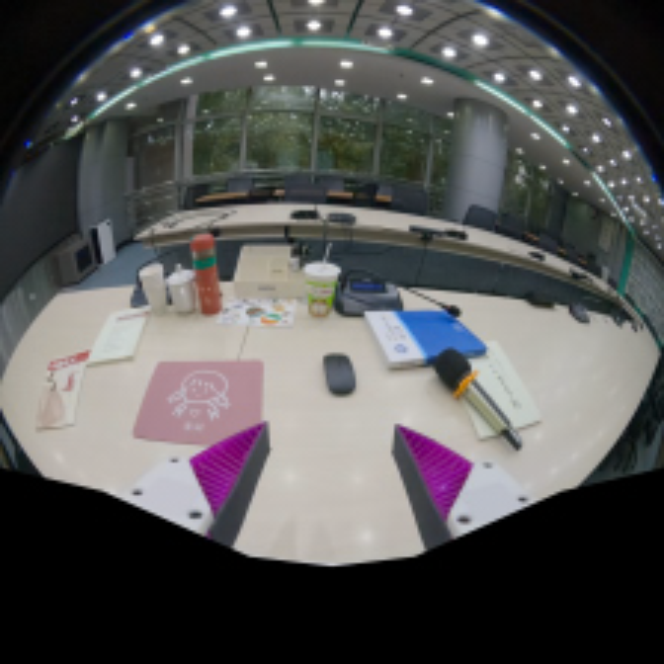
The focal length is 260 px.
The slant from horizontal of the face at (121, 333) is 0°.
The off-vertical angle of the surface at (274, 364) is 90°.
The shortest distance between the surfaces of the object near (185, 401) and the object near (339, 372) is 12.6 cm.
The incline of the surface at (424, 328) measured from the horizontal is 2°.
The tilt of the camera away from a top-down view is 54°.
